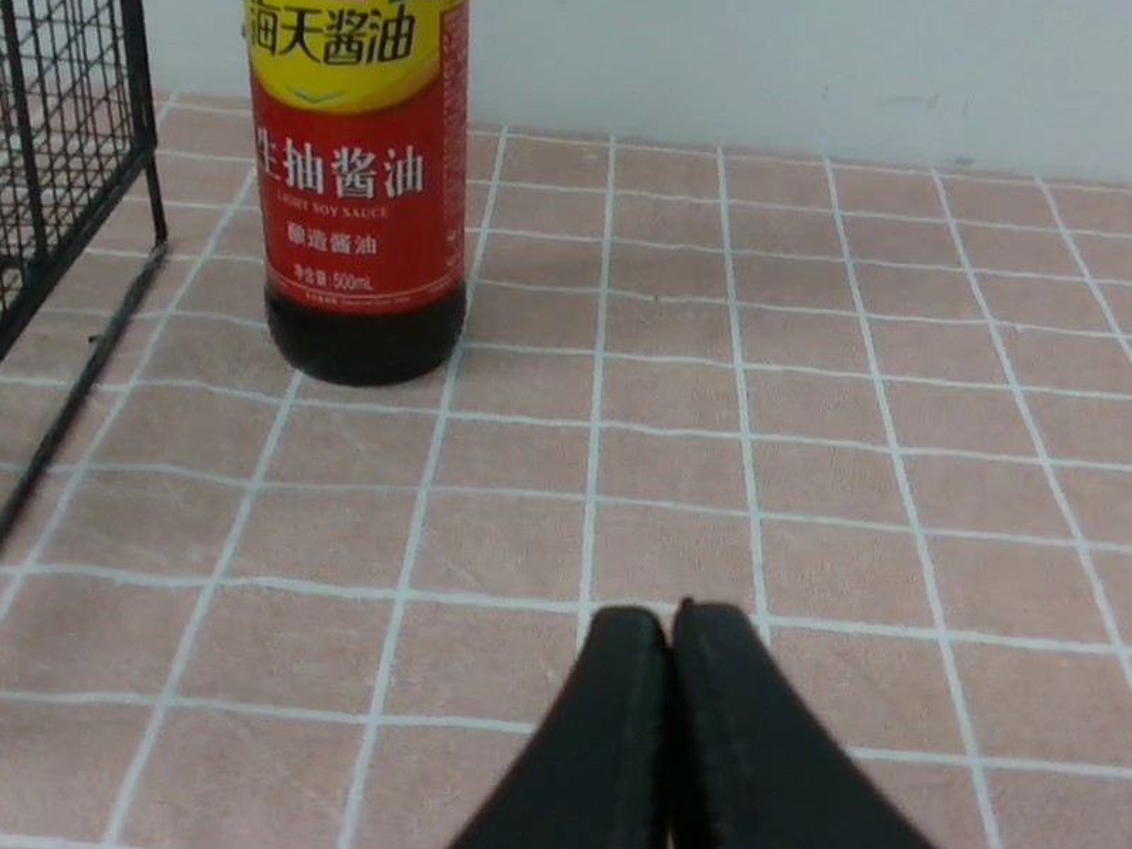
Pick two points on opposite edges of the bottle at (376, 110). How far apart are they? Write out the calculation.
True span ~ 5.9 cm
Opposite edges: (253, 110), (466, 110)
Apparent span = 466 - 253 = 213 px
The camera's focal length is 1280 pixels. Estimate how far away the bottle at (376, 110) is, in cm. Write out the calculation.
Depth = focal length * true span / apparent span = 1280 * 5.9 / 213 = 35.5 cm
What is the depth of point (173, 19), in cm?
58.9
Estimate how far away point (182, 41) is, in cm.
59.5
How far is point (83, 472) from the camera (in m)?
0.377
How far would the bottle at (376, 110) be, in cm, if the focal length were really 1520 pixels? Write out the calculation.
Depth = focal length * true span / apparent span = 1520 * 5.9 / 213 = 42.1 cm
